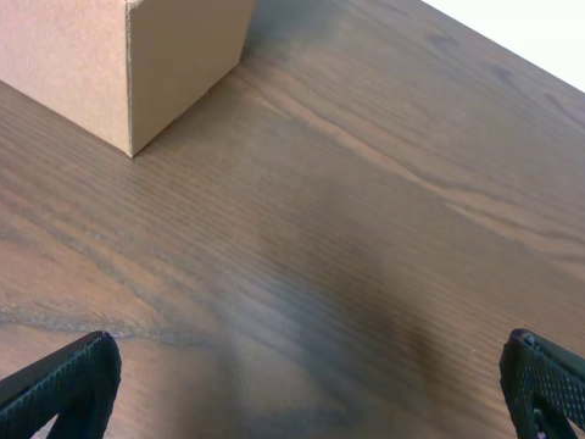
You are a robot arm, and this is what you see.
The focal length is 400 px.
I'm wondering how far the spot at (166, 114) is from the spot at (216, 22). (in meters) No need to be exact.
0.07 m.
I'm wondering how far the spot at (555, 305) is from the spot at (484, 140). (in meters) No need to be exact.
0.17 m.
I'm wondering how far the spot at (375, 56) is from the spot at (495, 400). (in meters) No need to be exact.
0.32 m.
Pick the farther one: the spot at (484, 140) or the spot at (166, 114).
The spot at (484, 140).
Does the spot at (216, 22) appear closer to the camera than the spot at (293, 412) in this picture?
No.
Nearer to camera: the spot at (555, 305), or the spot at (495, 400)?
The spot at (495, 400).
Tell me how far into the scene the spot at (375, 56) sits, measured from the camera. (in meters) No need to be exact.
0.40 m.
